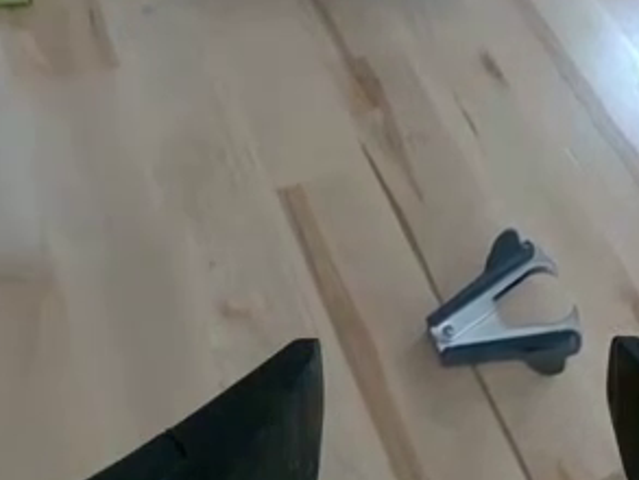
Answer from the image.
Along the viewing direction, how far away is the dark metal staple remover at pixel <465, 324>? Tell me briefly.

The depth is 26.0 cm.

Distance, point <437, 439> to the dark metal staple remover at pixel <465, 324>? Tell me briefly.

Around 4.3 cm, point to point.

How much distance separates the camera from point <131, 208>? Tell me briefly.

About 28.9 cm.

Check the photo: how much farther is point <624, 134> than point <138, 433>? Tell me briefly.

Point <624, 134> sits 9.8 cm further back.

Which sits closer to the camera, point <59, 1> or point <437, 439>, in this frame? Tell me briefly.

Point <437, 439> sits closer.

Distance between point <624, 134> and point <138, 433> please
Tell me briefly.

It comes to 26.2 cm.

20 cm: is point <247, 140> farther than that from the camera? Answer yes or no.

yes

